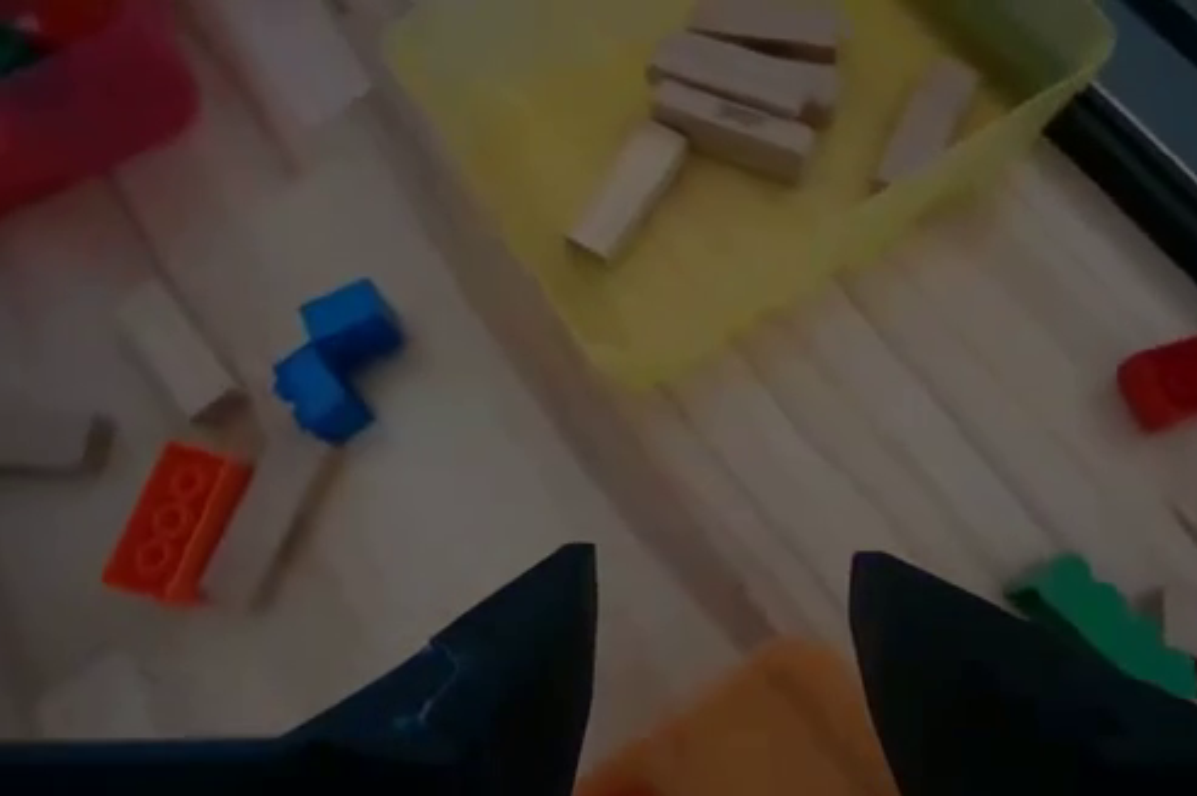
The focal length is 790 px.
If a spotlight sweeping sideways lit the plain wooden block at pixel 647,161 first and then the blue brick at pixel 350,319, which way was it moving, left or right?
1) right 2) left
2
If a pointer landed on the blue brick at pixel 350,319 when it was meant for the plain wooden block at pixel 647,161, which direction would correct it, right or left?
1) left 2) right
2
